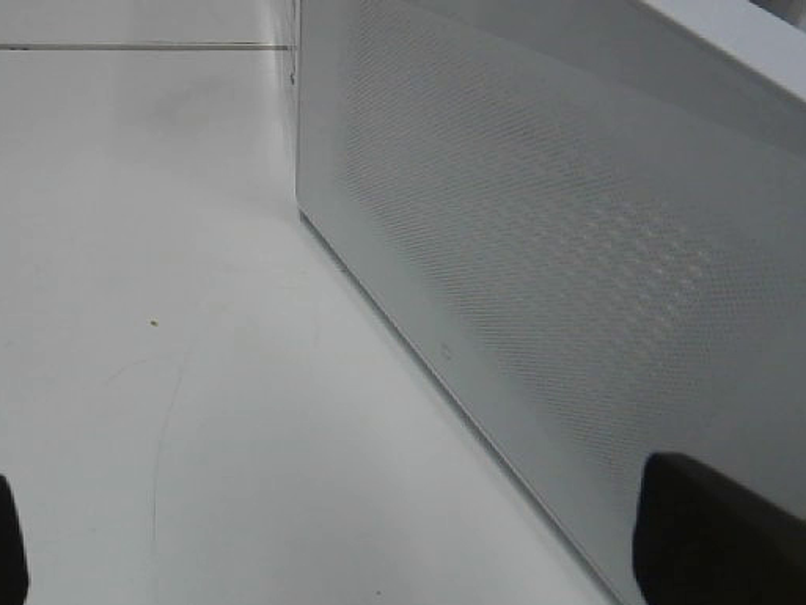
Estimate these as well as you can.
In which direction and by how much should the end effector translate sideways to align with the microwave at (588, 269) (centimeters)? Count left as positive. -10.5
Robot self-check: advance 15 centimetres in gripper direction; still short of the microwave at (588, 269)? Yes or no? Yes.
